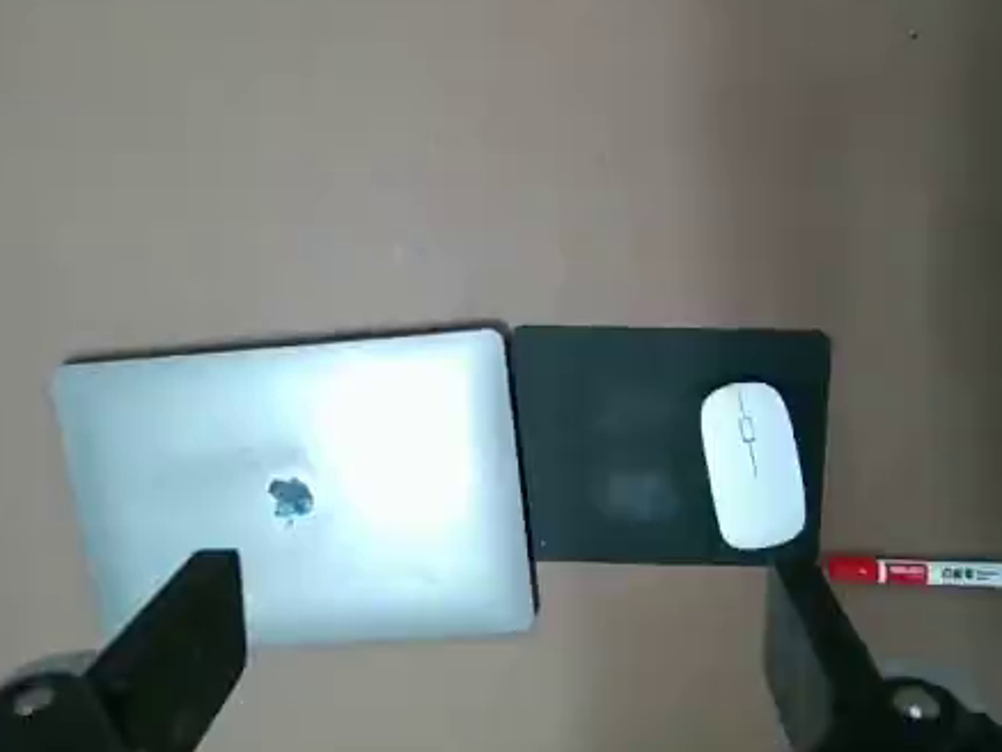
estimated width of the silver laptop near (354, 464) (centimeters): 21
depth of the silver laptop near (354, 464) (centimeters): 59
true length of the silver laptop near (354, 464) (centimeters): 31
